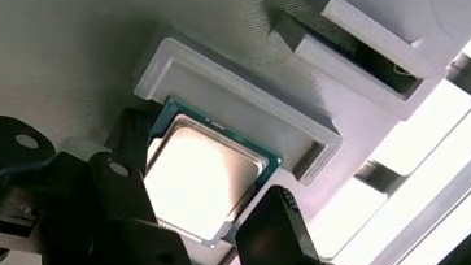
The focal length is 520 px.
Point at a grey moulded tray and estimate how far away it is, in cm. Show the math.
Position in the image: (184, 72)
Opposite edges: (149, 60), (332, 155)
Size in pixels = √((332 - 149)² + (155 - 60)²) = 206 px
Actual size ≈ 5.7 cm
Distance from the camera = focal length × actual size / size in pixels = 520 × 5.7 / 206 = 14.4 cm
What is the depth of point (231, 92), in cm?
13.6
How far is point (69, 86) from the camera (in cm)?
14.6
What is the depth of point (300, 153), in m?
0.15
